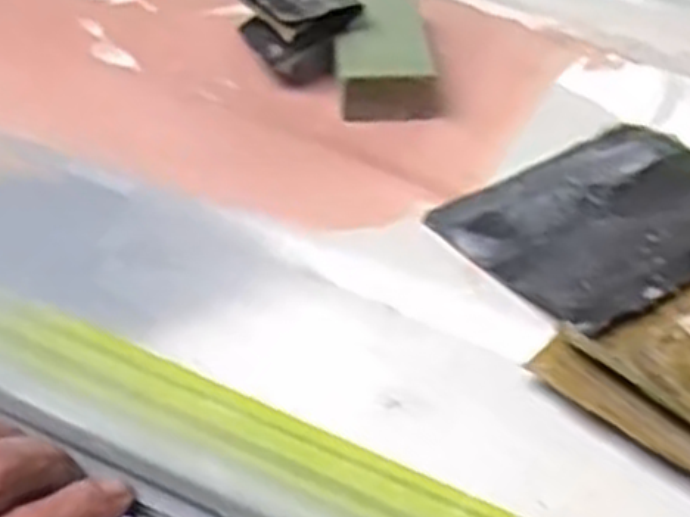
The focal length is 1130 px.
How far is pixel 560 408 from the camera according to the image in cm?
47.1

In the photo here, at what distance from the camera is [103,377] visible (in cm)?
46.6

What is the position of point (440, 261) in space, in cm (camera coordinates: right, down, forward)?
(4.4, 0.1, 52.1)

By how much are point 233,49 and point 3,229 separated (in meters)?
0.175

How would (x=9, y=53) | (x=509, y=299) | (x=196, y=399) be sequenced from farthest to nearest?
(x=9, y=53)
(x=509, y=299)
(x=196, y=399)

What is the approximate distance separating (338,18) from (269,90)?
0.183 ft

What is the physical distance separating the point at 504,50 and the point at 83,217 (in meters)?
0.267

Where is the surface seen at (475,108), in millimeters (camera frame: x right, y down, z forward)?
(71, -82, 623)

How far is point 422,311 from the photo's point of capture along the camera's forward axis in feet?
1.667

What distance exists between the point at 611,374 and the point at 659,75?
0.241 meters

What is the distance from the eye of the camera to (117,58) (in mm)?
638

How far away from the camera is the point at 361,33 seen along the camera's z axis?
60.7 centimetres

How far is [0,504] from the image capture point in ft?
1.362

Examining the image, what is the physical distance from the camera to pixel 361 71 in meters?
0.598

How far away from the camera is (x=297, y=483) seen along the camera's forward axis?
428 mm

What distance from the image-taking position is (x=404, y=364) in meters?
0.492

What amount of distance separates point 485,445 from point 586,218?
0.131 meters

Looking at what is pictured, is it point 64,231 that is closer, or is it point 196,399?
point 196,399

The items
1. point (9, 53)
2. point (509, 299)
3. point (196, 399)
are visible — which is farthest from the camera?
point (9, 53)

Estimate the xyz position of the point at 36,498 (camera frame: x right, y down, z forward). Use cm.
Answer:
(-11.7, 9.1, 42.8)

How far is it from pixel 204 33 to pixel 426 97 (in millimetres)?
140

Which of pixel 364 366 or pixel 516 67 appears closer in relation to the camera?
pixel 364 366

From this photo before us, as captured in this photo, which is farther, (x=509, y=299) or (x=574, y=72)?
(x=574, y=72)
